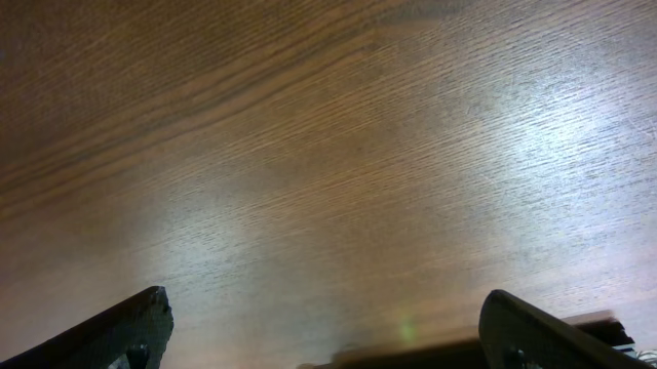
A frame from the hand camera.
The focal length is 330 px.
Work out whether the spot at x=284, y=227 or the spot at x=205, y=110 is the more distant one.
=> The spot at x=284, y=227
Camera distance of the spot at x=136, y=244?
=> 28.4 centimeters
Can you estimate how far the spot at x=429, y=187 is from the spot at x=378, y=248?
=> 6.8 centimeters
